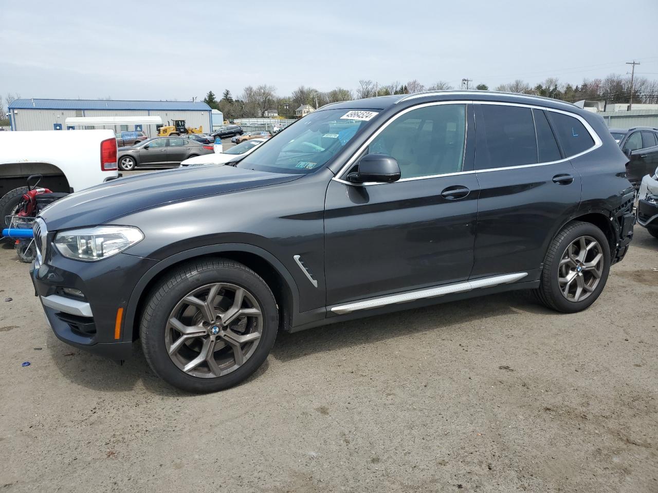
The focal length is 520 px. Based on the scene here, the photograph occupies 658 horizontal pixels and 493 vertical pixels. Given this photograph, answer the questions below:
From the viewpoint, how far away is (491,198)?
386 centimetres

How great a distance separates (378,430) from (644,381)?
74.3 inches

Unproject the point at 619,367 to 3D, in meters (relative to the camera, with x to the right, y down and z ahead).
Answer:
(2.01, 0.84, 3.57)

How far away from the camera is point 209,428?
2838 millimetres

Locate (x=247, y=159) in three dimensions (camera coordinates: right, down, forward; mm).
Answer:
(-693, -741, 4379)

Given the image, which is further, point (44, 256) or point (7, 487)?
point (44, 256)

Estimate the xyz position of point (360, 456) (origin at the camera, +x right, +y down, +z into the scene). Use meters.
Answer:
(0.16, 1.06, 2.59)

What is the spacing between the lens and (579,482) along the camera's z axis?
2410 mm

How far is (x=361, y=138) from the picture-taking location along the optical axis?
11.6 feet

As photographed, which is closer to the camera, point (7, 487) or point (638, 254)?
point (7, 487)

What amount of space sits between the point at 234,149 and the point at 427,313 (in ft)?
30.9

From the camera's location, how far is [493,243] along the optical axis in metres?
3.92

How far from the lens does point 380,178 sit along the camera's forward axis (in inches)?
127

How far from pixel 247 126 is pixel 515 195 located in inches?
2891

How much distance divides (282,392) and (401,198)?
1.49 m

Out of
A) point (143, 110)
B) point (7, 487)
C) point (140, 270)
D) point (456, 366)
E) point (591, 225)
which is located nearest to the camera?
point (7, 487)

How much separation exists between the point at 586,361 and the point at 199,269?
2.74m

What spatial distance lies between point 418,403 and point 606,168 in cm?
281

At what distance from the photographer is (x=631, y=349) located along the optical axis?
12.7ft

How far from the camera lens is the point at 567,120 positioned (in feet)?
14.5

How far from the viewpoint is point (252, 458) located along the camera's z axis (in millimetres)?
2584

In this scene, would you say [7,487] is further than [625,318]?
No

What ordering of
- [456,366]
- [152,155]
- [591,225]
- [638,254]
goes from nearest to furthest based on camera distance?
[456,366]
[591,225]
[638,254]
[152,155]
